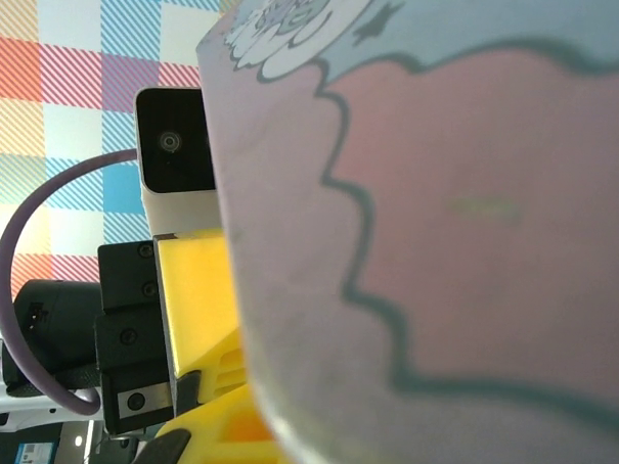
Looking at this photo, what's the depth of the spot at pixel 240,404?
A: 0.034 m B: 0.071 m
B
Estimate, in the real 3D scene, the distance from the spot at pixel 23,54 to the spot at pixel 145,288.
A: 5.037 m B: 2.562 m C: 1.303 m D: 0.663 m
D
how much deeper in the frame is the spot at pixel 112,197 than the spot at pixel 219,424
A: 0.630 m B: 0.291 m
A
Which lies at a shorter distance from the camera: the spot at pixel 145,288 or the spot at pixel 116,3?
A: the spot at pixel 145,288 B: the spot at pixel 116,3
A
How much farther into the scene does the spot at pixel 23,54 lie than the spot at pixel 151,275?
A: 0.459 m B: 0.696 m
A
